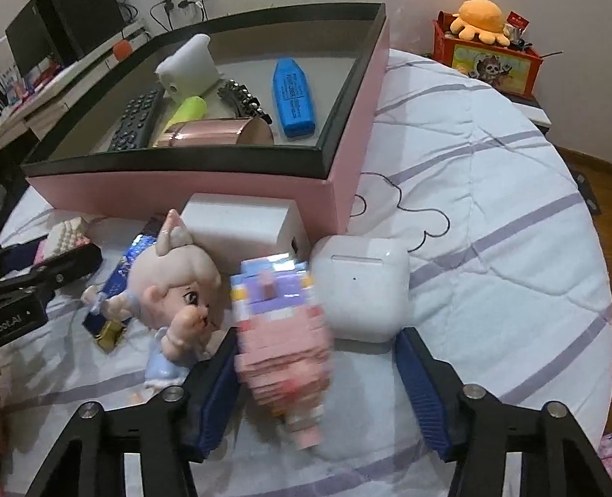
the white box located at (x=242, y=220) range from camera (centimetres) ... 11.6
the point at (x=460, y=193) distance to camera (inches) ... 5.8
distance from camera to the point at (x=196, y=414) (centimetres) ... 6.9
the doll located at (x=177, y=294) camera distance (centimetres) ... 10.2
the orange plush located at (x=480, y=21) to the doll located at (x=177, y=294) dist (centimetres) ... 98.6
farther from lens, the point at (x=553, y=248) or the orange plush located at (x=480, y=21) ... orange plush located at (x=480, y=21)
